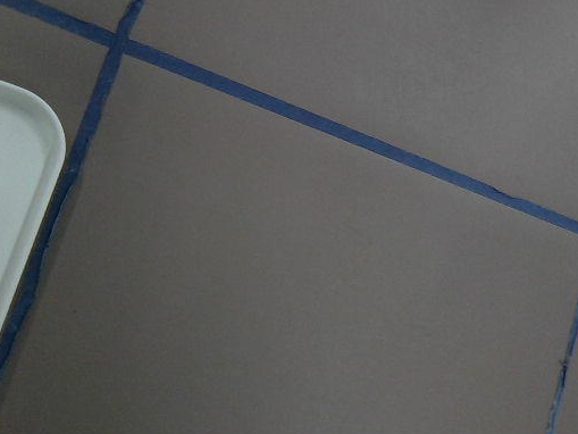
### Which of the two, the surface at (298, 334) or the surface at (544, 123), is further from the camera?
the surface at (544, 123)

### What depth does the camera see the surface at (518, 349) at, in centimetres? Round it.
about 41 cm

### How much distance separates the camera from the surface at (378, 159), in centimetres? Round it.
about 38 cm

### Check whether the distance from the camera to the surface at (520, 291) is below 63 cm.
yes

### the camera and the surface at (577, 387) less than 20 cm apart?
no

